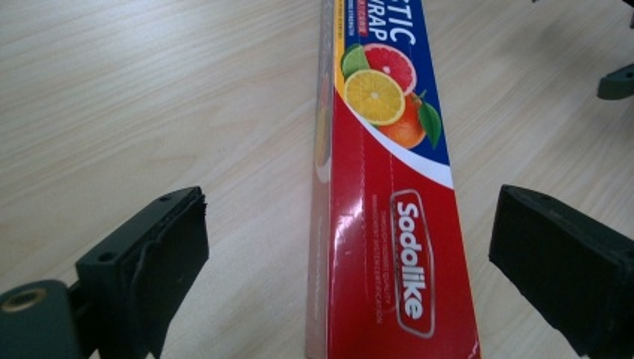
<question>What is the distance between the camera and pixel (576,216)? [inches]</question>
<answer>Estimated at 2.9 inches.</answer>
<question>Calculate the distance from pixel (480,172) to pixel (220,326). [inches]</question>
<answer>About 6.9 inches, straight-line.</answer>
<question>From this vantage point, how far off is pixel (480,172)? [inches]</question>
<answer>Around 8.2 inches.</answer>
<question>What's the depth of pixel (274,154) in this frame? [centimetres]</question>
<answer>It's roughly 18.8 centimetres from the lens.</answer>
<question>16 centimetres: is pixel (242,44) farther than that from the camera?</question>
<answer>Yes</answer>
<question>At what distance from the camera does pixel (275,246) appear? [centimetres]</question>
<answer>16.4 centimetres or so.</answer>
